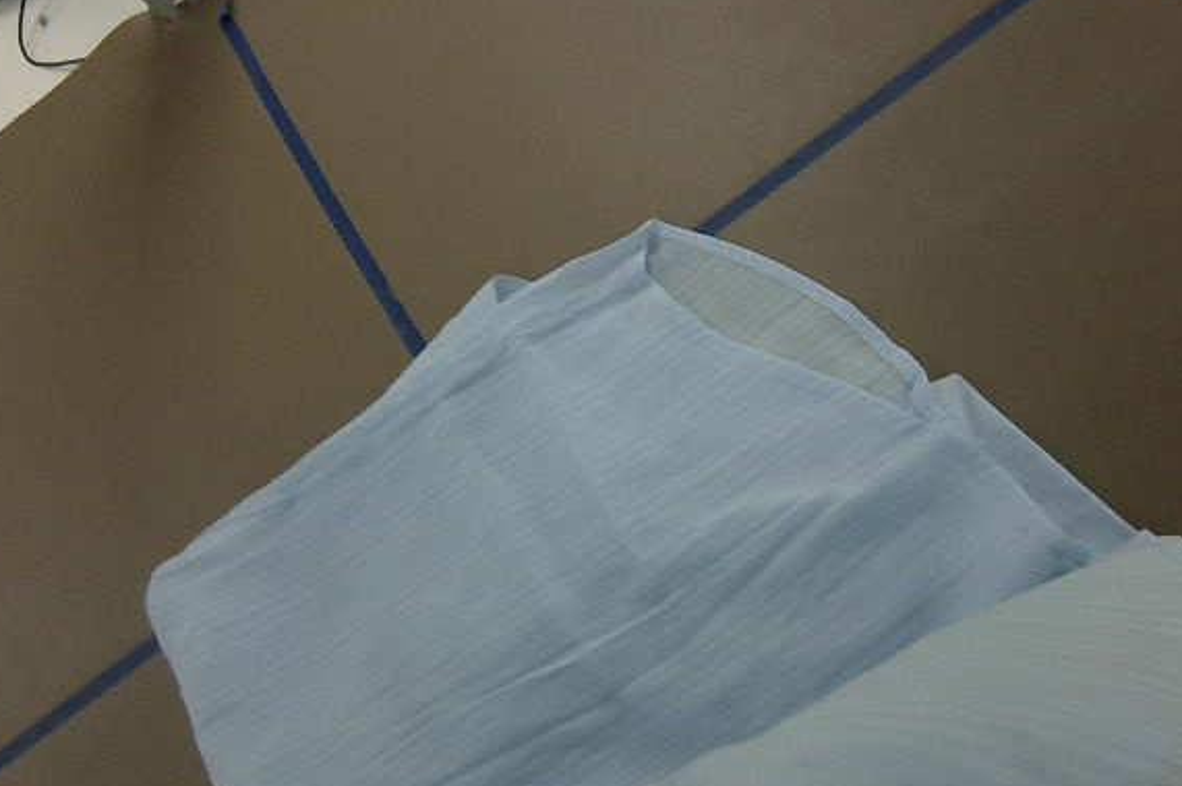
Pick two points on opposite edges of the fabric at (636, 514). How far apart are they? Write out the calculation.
Physical span: about 36.6 cm
Endpoints: (206, 758), (911, 359)
Span in the image = sqrt((911 - 206)^2 + (758 - 359)^2) = 810 px
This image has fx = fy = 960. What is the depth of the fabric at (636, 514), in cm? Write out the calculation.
Depth = focal length * physical span / span in the image = 960 * 36.6 / 810 = 43.4 cm
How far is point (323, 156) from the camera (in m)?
0.56
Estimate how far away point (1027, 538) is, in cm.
36.8
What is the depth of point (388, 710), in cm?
42.1
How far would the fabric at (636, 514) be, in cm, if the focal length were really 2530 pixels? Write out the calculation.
Depth = focal length * physical span / span in the image = 2530 * 36.6 / 810 = 114.3 cm
